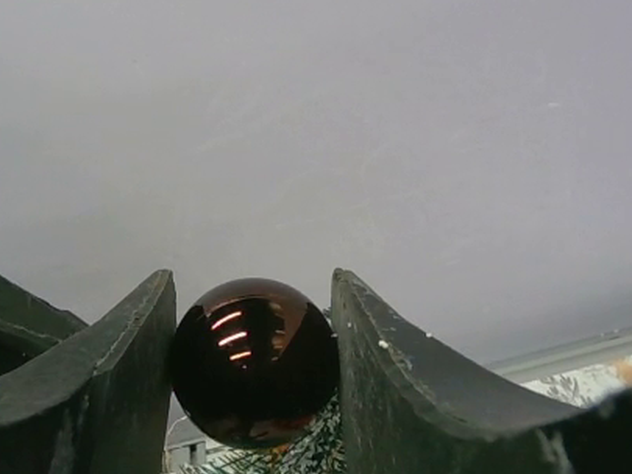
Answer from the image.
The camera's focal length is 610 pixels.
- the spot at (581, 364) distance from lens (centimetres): 70
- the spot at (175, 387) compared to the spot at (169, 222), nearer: spot at (175, 387)
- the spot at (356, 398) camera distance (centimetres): 10
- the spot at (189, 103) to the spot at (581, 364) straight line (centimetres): 50
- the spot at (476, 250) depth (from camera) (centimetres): 70
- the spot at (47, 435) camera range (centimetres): 5
